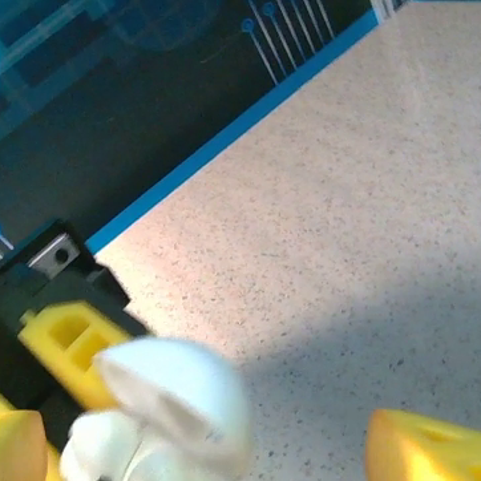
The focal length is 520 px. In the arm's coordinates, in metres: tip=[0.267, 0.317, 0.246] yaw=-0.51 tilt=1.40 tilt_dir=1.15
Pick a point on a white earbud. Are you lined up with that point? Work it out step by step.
White earbud: pixel (105, 439)
Where the gripper would land, going straight down: (224, 458)
Error right in the picture ≈ -0.025 m
Error up in the picture ≈ 0.010 m
Picture right, in the arm's axes = (cos(yaw), sin(yaw)) = (cos(-0.51), sin(-0.51)) = (0.873, -0.488)
Picture up, in the arm's axes = (-sin(yaw), cos(yaw)) = (0.488, 0.873)
Move = error right × picture right + error up × picture up = -0.025 × (0.873, -0.488) + 0.010 × (0.488, 0.873) = (-0.017, 0.021) m
Target = tip + move = (0.267, 0.317) + (-0.017, 0.021) = (0.250, 0.338) m
Distance to move = √((-0.017)² + 0.021²) = 0.027 m
Lined up (within 0.02 m)? 0.027 ≥ 0.02, so no
